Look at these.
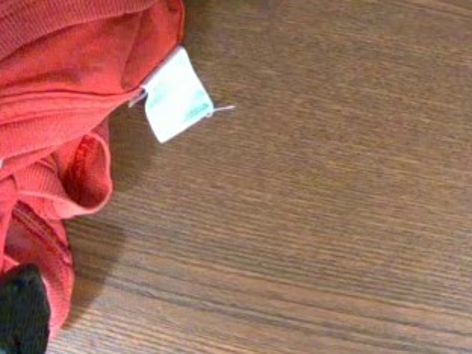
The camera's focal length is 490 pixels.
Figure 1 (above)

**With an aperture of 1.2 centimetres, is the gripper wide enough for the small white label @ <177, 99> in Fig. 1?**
No.

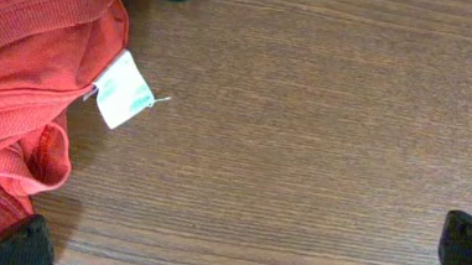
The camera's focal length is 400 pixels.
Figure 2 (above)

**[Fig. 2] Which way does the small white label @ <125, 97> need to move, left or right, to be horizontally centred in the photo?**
Right.

